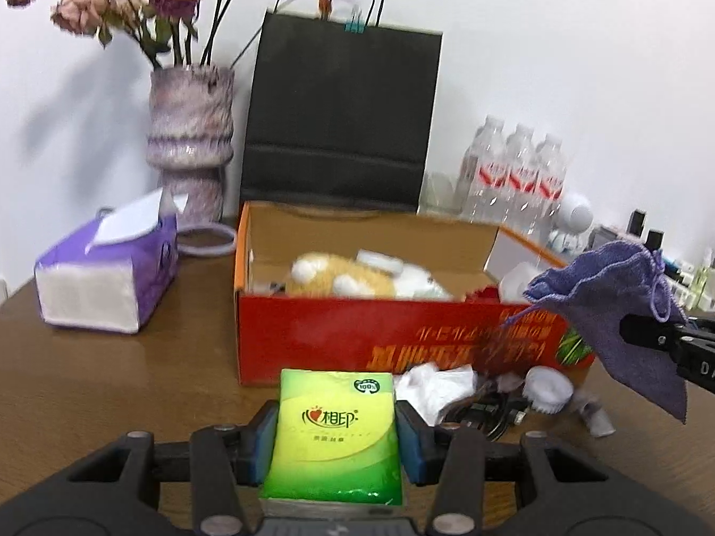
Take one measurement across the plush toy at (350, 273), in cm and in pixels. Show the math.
Physical size ≈ 12.4 cm
Opposite edges: (291, 272), (430, 275)
Size in the image = √((430 - 291)² + (275 - 272)²) = 139 px
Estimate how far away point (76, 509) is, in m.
0.05
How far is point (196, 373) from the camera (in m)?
0.27
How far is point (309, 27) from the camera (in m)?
0.43
